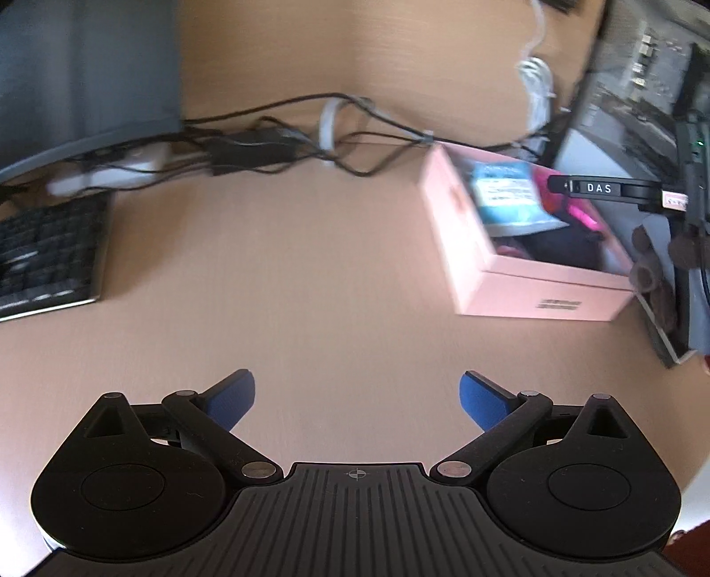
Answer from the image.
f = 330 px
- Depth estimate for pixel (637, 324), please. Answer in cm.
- Roughly 29.5 cm.
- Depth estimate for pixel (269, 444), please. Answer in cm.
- Roughly 18.2 cm.
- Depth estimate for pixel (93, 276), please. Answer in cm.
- Roughly 21.8 cm.
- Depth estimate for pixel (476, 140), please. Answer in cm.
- Roughly 46.9 cm.
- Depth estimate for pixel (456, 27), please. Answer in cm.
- Roughly 32.5 cm.
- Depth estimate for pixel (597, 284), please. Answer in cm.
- Roughly 25.1 cm.
